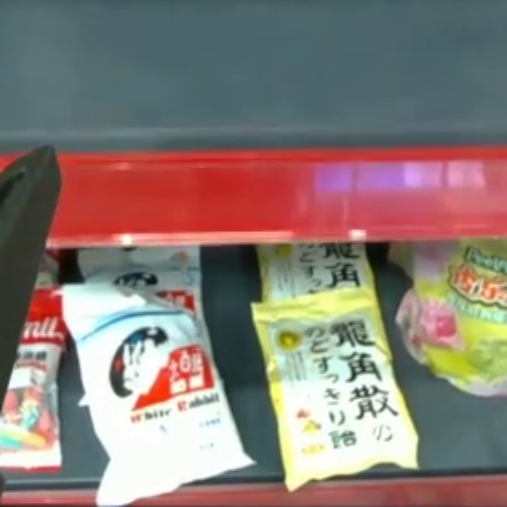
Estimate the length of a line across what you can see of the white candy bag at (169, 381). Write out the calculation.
True span ~ 12.1 cm
Endpoints: (86, 396), (215, 374)
Apparent span = sqrt((215 - 86)**2 + (396 - 374)**2) = 131 px
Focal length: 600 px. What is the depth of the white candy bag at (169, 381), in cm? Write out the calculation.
Depth = focal length * true span / apparent span = 600 * 12.1 / 131 = 55.4 cm
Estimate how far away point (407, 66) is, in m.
0.28
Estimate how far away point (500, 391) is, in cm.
59.3
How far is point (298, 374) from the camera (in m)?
0.58
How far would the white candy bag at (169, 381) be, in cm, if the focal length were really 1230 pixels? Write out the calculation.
Depth = focal length * true span / apparent span = 1230 * 12.1 / 131 = 113.6 cm
